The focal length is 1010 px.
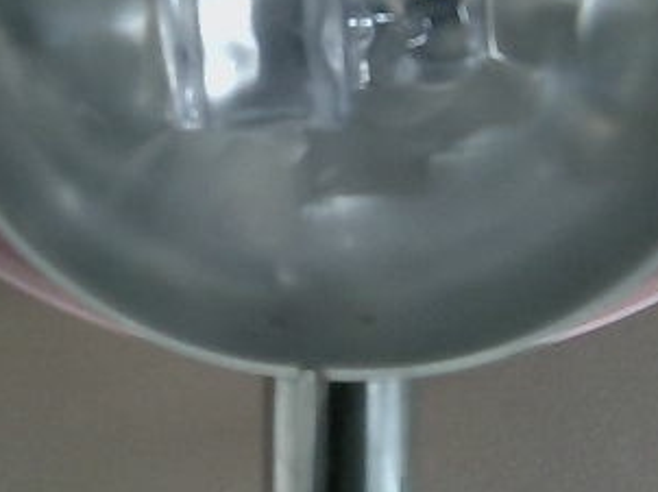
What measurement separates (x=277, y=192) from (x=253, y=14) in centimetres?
2.3

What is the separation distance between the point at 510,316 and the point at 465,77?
3.2 centimetres

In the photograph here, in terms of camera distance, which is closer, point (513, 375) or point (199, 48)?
point (199, 48)

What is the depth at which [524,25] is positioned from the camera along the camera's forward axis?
12.8 centimetres

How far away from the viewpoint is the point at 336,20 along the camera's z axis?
126 mm

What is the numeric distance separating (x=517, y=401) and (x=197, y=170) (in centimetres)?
15.8

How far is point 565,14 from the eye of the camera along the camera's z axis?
5.01 inches

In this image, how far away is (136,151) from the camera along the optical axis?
0.122m

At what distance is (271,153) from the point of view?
12.5 centimetres

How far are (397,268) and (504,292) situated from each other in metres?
0.012

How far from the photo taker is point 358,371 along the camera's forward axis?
0.342 feet

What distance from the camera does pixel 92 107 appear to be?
0.122 metres

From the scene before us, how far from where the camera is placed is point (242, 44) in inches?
4.93

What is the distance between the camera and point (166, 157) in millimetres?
122

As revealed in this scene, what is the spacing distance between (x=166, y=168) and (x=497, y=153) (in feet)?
0.131

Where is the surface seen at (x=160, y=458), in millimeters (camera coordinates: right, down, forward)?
(-42, 53, 247)

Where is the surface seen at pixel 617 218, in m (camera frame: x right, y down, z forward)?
(0.032, -0.003, 0.116)

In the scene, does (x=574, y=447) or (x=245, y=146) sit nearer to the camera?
(x=245, y=146)

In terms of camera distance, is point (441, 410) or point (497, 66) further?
point (441, 410)

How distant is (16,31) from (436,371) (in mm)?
63

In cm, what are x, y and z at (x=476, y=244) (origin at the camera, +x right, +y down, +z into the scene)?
(1.7, 0.0, 11.8)
